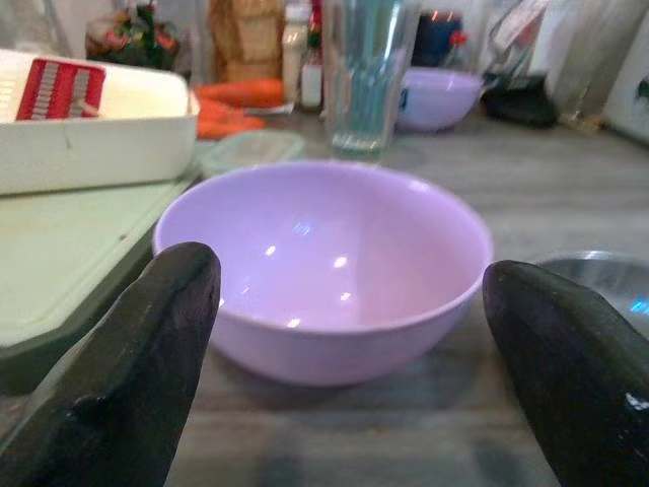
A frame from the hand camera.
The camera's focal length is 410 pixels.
[request] Give the depth of the spot at pixel (293, 248) relative to the camera. Measure in inches. Format: JSON
[reply] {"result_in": 9.2}
[request] How far apart, point to point, are the spot at pixel (74, 219) and the spot at pixel (301, 332)? Measure in inches. Format: JSON
[reply] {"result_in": 8.4}
[request] If you stretched a string from the spot at pixel (225, 469) straight to the spot at pixel (293, 248), how long would it be? Measure in inches. Format: JSON
[reply] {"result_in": 4.6}
[request] I need to know which of the spot at pixel (301, 332) and the spot at pixel (225, 469) is farther from the camera. Format: JSON
[reply] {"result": "spot at pixel (225, 469)"}
[request] From the camera, how far is the spot at pixel (74, 219)? Measure in inches. Format: JSON
[reply] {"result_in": 10.5}
[request] What depth would a depth sensor at the camera report for the spot at pixel (574, 292)? Measure in inches. Format: JSON
[reply] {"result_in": 3.0}
[request] The spot at pixel (590, 326) and the spot at pixel (574, 292): distance? Measure in inches. Format: JSON
[reply] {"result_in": 0.4}
[request] Who's farther from the camera here, the spot at pixel (543, 17) or the spot at pixel (590, 326)? Format: JSON
[reply] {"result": "spot at pixel (543, 17)"}
